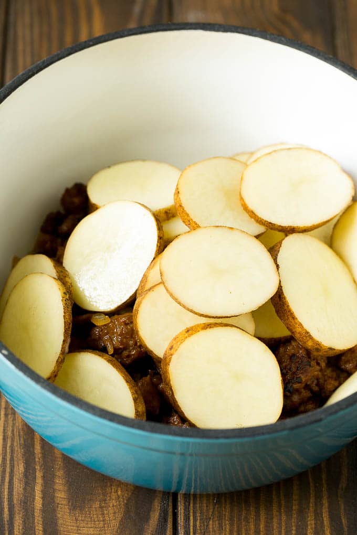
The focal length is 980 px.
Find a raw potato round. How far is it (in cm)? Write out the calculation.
Location: (222, 377)
Edges: (167, 350), (281, 407)
Size in pixels = sqrt((281 - 167)^2 + (407 - 350)^2) = 127 px
Physical size: about 6.5 cm
Distance = focal length * physical size / size in pixels = 980 * 6.5 / 127 = 50.2 cm
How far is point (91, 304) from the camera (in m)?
0.557
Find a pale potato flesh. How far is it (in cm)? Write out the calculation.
Location: (171, 319)
Edges: (134, 317), (253, 322)
Size in pixels = sqrt((253 - 134)^2 + (322 - 317)^2) = 119 px
Physical size: about 6.5 cm
Distance = focal length * physical size / size in pixels = 980 * 6.5 / 119 = 53.5 cm
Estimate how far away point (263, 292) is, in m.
0.514
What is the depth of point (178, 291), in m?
0.513
